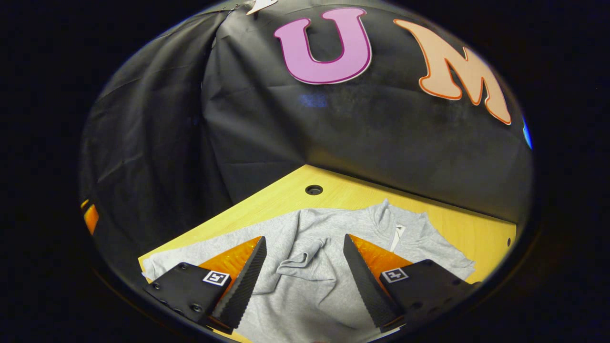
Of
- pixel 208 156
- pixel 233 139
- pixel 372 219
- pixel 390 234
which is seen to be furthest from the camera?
pixel 208 156

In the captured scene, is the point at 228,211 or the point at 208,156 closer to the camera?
the point at 228,211

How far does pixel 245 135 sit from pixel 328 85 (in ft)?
1.216

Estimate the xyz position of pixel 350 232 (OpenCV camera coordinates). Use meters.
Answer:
(0.094, 0.136, 0.291)

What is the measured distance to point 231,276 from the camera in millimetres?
69

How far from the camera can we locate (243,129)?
20.70 inches

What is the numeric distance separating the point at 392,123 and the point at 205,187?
3.050 ft

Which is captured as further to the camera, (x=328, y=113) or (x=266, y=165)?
(x=266, y=165)

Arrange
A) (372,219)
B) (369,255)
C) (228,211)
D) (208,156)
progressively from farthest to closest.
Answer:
1. (208,156)
2. (228,211)
3. (372,219)
4. (369,255)

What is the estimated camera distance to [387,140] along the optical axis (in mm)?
349

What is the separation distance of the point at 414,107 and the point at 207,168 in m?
0.889

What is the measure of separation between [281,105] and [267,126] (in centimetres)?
10.0

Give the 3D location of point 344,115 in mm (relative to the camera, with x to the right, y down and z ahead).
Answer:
(103, -182, 372)

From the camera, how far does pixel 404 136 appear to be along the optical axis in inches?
12.38

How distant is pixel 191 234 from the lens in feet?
0.948

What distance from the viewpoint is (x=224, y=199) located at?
76.9cm

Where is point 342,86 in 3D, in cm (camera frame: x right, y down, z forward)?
(9.4, -25.6, 32.3)

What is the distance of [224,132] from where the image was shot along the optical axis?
55.6 centimetres

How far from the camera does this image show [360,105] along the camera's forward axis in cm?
33.2

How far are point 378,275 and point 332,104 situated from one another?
1.368 feet

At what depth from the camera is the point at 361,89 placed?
0.304 m

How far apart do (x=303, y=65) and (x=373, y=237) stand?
512mm

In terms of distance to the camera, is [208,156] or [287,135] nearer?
[287,135]
